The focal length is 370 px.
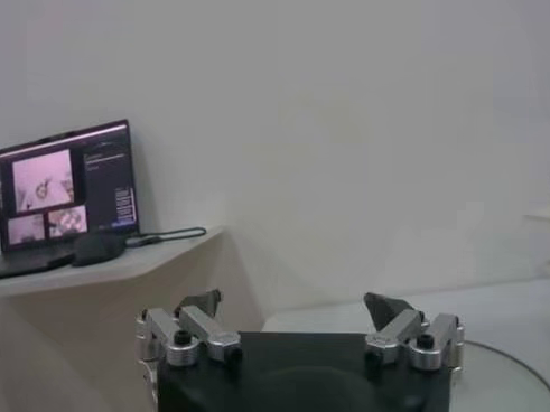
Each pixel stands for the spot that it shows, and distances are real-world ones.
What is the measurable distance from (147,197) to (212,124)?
0.729ft

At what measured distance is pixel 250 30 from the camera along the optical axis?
29.30 inches

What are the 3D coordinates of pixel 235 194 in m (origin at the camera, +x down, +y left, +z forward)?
(-0.025, 0.083, 0.785)

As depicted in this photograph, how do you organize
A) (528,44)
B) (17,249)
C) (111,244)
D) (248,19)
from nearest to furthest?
(111,244), (528,44), (248,19), (17,249)

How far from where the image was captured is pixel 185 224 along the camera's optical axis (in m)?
0.817

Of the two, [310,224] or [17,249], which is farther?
[17,249]

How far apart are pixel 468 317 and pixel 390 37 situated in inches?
20.25

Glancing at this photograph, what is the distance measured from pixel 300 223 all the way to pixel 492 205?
364mm

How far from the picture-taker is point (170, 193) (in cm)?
81.7

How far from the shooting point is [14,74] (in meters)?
0.870

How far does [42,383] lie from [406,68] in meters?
1.136

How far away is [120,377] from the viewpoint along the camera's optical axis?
89.4 cm

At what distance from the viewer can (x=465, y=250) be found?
695mm

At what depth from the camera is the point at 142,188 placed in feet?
2.722

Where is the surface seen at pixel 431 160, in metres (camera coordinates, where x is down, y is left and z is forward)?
(-0.086, -0.298, 0.694)

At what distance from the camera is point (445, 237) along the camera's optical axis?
0.701m

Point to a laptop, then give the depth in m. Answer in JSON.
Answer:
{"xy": [66, 184], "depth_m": 0.815}

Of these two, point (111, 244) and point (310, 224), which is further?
point (310, 224)
